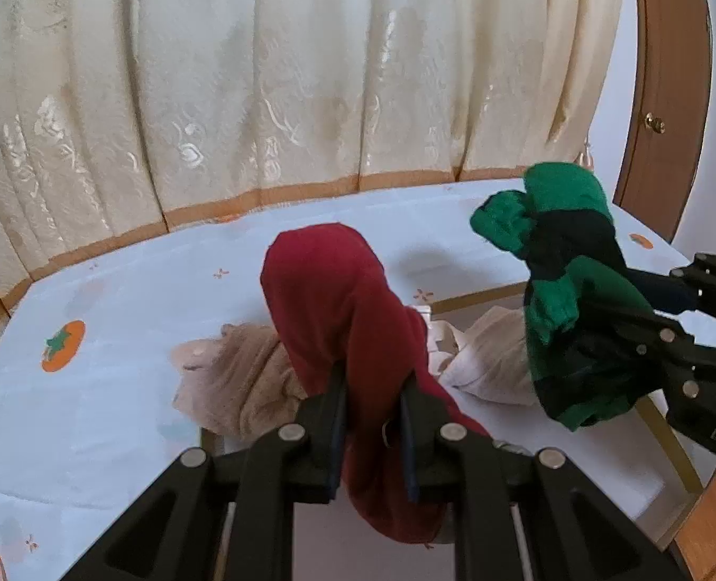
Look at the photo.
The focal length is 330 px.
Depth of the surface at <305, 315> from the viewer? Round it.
Looks like 12 centimetres.
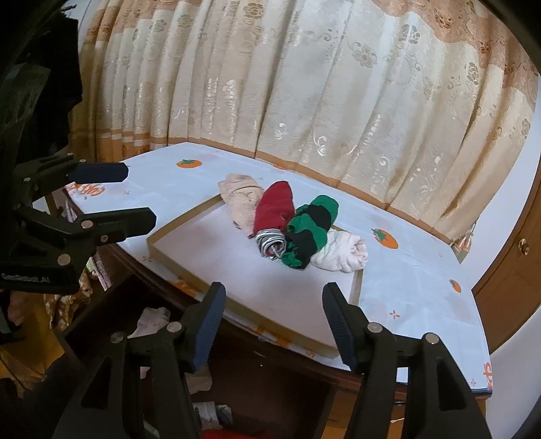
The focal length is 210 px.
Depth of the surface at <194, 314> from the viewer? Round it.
Looks like 8 centimetres.
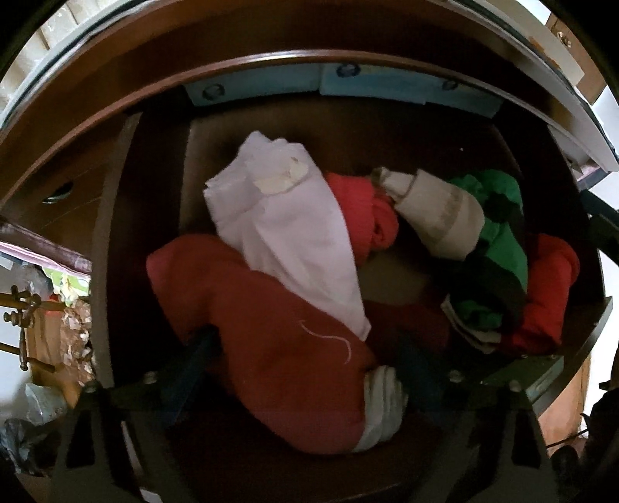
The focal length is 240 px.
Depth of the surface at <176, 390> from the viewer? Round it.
Looks like 6 centimetres.
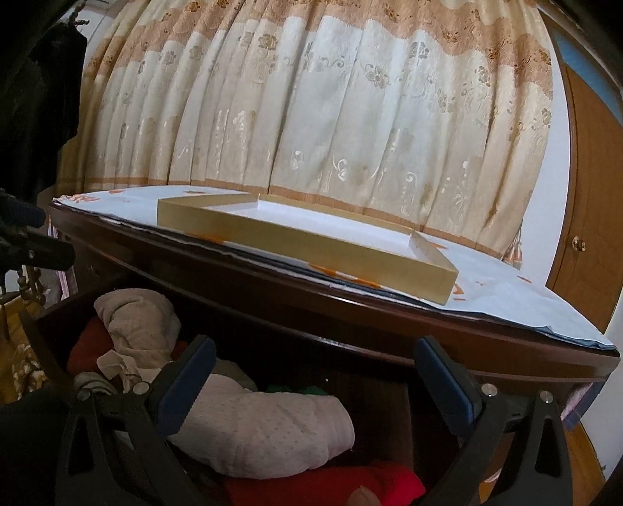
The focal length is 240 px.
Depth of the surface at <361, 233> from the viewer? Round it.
Looks like 39 centimetres.
